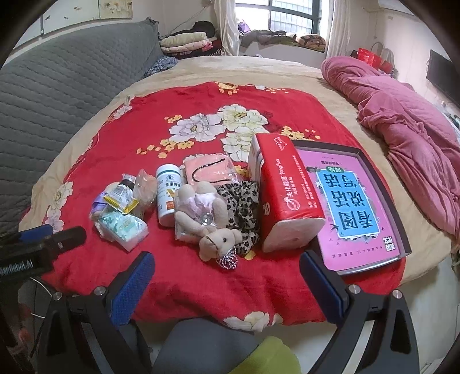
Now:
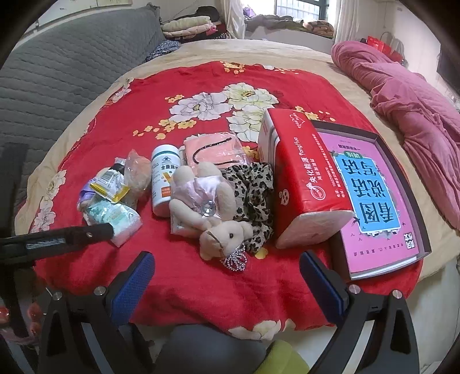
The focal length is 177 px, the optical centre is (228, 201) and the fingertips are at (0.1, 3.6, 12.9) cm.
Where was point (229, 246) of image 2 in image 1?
[223, 249]
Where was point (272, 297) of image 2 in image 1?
[260, 291]
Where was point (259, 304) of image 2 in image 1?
[249, 297]
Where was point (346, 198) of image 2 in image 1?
[318, 208]
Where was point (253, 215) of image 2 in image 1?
[243, 224]
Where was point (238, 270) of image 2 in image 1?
[230, 268]
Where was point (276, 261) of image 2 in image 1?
[262, 261]
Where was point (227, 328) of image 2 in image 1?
[223, 318]
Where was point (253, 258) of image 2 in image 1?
[243, 259]
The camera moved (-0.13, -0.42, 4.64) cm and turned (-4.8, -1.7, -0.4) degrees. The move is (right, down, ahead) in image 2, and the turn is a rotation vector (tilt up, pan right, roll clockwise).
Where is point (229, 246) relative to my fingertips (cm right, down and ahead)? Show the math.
In image 1: (223, 249)
Lens distortion: small
Corrected for the turn = (223, 249) rotated by (4.8, 1.7, 0.4) degrees = (228, 233)
Shift in y = 233 − 246 = -13 px
Pixels from centre = 233 − 201 = 32 px
Depth = (focal length × move down − pixels from centre × move ahead) / shift = (177 × (-0.42) − 32 × 4.64) / (-13) = (-74.34 − 148.48) / (-13) = -222.82 / (-13) = 17.1 cm
Right of the camera ≈ 0.1 cm
Down from the camera ≈ 4.5 cm
From the fingertips = (right, down, depth) − fingertips = (0.1, 4.5, 17.1) − (0.1, 3.6, 12.9) = (0.0, 0.9, 4.2) cm
Between the fingers? no
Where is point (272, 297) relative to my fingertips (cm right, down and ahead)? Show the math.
In image 1: (260, 291)
Lens distortion: too large to triangulate
Estimated depth ≈ 16.4 cm
Right of the camera ≈ 4.7 cm
Down from the camera ≈ 10.3 cm
From the fingertips = (right, down, depth) − fingertips = (4.7, 10.3, 16.4) − (0.1, 3.6, 12.9) = (4.6, 6.7, 3.5) cm
Between the fingers? no
